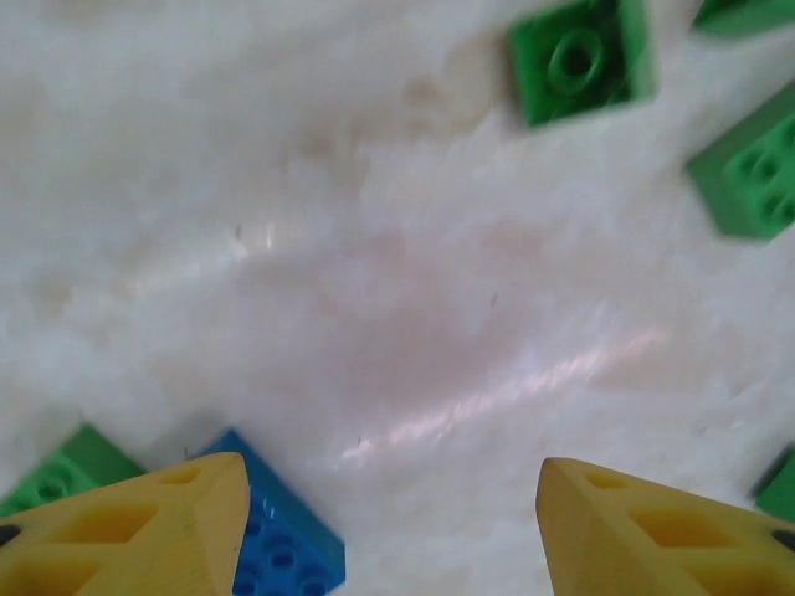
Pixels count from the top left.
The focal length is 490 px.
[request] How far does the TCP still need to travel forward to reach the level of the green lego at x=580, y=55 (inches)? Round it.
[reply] That'd be 3 inches.
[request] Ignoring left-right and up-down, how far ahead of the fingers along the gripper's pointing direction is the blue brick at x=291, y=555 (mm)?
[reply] Approximately 38 millimeters.
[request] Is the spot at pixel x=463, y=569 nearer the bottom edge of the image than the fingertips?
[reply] Yes.
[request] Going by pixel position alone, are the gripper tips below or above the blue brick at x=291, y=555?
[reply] The gripper tips appear above the blue brick at x=291, y=555 in the photo.
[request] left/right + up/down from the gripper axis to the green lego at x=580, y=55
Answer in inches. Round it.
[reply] You'd move 2 inches to the right and 3 inches up.
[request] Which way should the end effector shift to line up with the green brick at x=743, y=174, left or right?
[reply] Right.
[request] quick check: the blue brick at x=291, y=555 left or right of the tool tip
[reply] Left, judging by the image.
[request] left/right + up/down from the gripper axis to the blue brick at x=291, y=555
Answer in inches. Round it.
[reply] The sideways and vertical offset from the gripper's axis to the blue brick at x=291, y=555 is 1 inch to the left and 3 inches down.
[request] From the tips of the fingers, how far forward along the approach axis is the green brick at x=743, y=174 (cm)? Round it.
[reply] Roughly 8 centimeters ahead of the tips.
